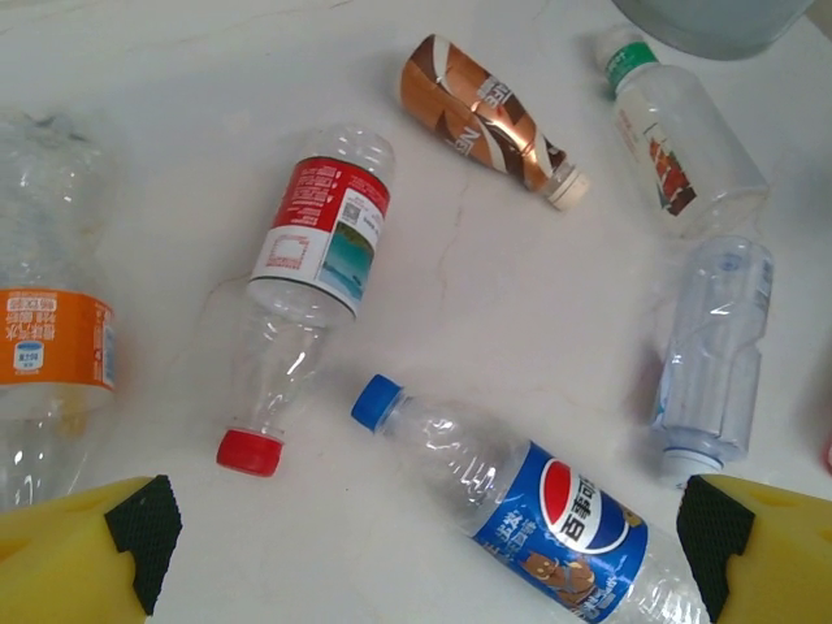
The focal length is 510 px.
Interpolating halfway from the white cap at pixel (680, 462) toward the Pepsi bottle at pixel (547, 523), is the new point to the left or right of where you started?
Left
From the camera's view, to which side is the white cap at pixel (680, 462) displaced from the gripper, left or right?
Right
